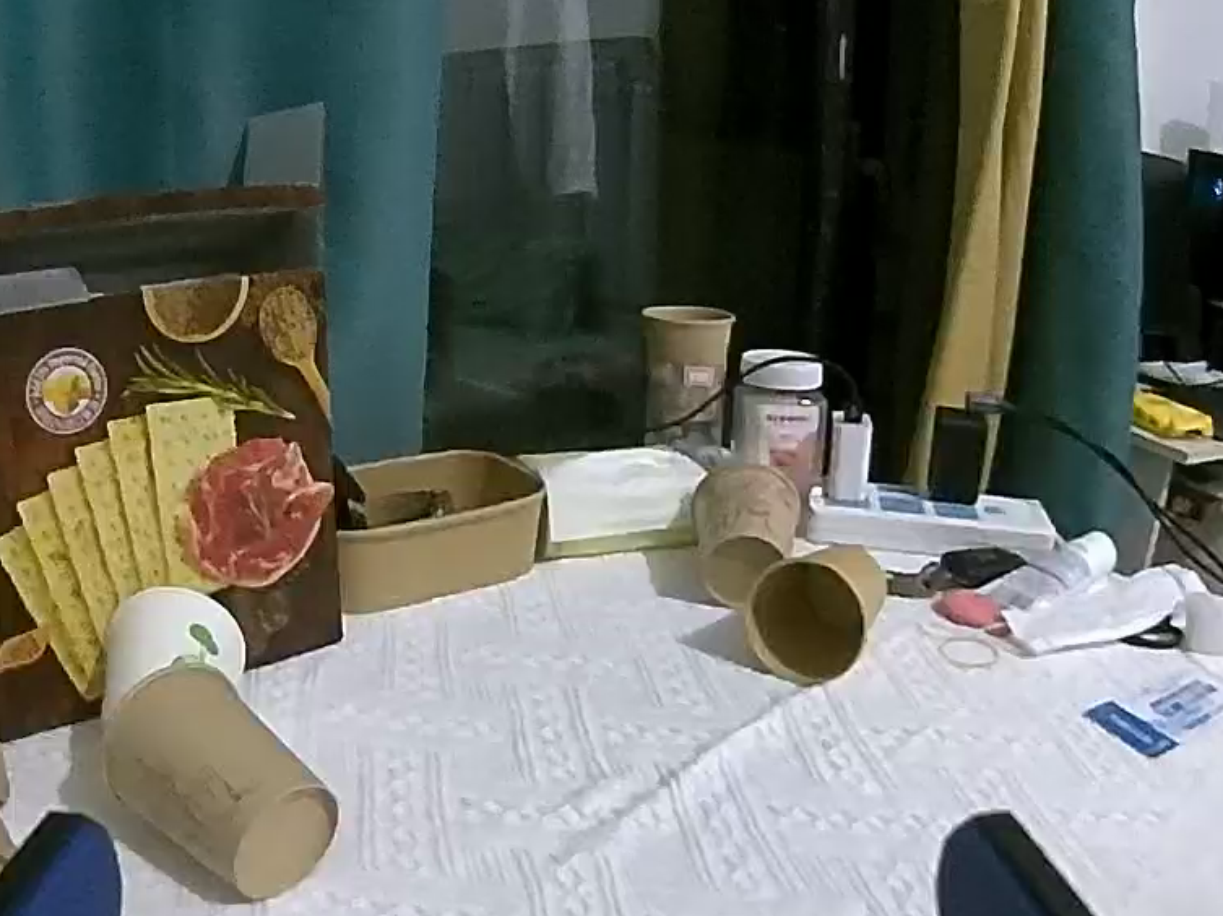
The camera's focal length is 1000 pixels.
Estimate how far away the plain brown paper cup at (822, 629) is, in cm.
55.3
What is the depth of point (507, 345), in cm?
154.9
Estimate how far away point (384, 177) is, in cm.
58.2
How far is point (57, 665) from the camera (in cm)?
45.9
